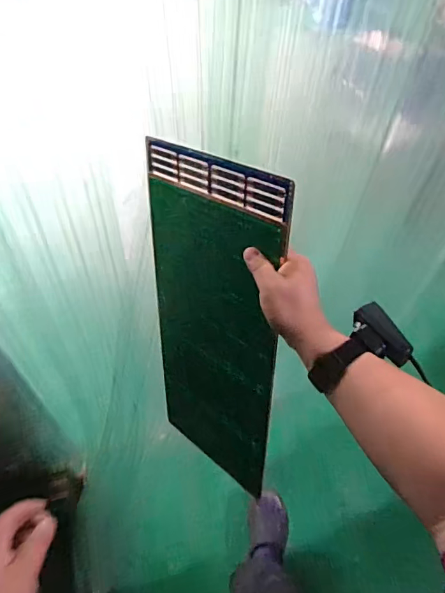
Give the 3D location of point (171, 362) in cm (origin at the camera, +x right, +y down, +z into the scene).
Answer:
(-9.0, 11.6, 76.2)

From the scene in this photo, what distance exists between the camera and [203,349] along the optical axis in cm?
68.2

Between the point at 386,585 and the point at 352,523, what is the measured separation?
0.17 metres

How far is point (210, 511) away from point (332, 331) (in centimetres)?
99.7

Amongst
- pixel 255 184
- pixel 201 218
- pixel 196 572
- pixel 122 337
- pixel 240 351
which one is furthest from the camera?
pixel 196 572

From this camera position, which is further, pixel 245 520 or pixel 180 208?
pixel 245 520

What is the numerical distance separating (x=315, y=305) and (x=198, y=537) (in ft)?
3.40

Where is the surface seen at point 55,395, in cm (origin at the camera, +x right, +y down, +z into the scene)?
(-34.8, 20.7, 90.8)

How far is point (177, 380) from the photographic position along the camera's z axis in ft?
2.55

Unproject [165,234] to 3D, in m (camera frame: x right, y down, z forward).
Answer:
(-0.083, -0.089, 0.632)

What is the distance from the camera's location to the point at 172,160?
55.4cm

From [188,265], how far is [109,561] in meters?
0.84

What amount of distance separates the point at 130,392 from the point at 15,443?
1.038 ft

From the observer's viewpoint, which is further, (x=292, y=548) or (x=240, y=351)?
(x=292, y=548)

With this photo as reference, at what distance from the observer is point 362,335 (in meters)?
0.45

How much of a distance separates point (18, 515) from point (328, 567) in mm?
1112

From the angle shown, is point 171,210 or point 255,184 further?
point 171,210

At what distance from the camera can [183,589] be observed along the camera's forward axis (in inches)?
47.67

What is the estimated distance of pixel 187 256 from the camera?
0.62 metres

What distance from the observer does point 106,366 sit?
33.08 inches

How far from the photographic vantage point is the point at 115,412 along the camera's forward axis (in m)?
0.93

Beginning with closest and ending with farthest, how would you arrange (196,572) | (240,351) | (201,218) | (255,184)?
1. (255,184)
2. (201,218)
3. (240,351)
4. (196,572)

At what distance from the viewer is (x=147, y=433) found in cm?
94.0
